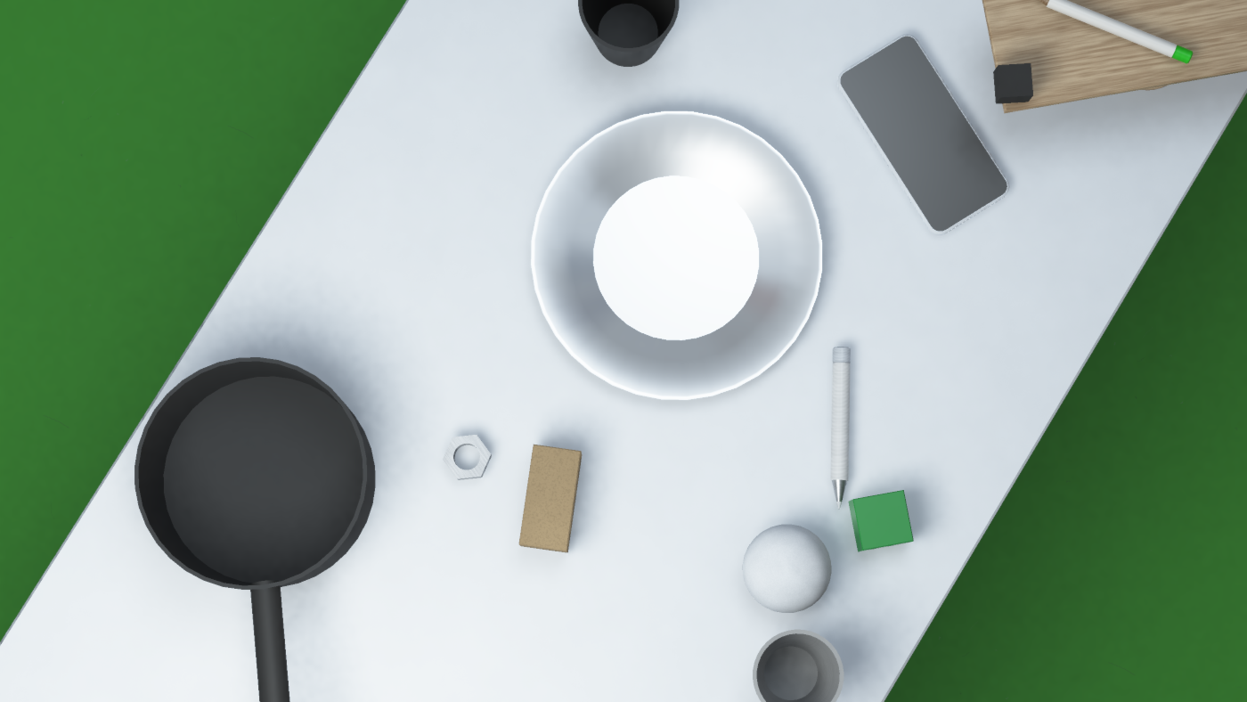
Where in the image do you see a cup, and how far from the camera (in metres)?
[798, 669], 1.973 metres

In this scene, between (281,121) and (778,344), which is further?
(281,121)

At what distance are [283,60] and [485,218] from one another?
779 millimetres

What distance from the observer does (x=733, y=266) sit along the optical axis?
6.579 feet

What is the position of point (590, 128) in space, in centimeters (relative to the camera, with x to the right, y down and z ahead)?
(-2.6, -17.3, 202.0)

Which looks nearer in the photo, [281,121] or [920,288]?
[920,288]

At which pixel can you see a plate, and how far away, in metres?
(676, 255), 2.006 metres

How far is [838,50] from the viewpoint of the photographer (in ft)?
6.65

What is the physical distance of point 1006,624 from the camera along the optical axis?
2.66m

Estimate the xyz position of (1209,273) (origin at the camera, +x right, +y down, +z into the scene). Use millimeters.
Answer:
(609, -80, 2702)

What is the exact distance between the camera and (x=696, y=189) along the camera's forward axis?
2012 mm

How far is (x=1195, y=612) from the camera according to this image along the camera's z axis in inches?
104.95

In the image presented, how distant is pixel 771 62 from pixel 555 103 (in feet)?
0.56

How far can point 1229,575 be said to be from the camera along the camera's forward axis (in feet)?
8.76

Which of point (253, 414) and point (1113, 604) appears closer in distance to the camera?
point (253, 414)

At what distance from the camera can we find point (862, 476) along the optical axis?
1993 millimetres

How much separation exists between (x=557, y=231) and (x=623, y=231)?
53mm

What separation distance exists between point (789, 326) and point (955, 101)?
0.22 metres

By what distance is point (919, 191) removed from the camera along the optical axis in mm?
2008
